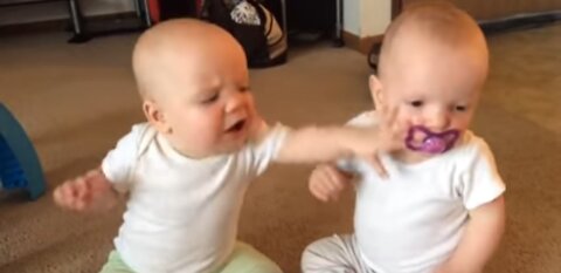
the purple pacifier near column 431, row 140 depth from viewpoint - 1.31 m.
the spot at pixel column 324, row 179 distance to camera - 1.39 m.
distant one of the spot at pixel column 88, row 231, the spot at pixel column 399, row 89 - The spot at pixel column 88, row 231.
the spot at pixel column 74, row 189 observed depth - 1.37 m.
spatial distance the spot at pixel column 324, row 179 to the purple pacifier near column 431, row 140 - 0.15 m.
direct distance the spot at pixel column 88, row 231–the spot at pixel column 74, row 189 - 0.41 m.
